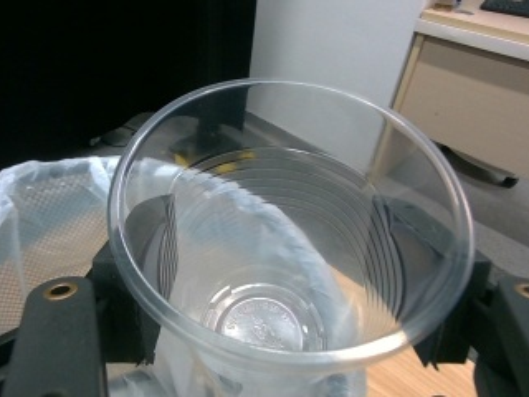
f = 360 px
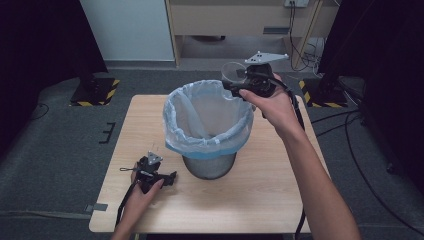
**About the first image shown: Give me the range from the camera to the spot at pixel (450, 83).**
about 129.2 cm

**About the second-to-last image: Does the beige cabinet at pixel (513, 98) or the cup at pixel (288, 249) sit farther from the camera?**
the beige cabinet

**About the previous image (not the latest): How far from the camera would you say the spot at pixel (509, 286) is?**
about 6.9 cm

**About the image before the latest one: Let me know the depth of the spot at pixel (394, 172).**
about 10.5 cm

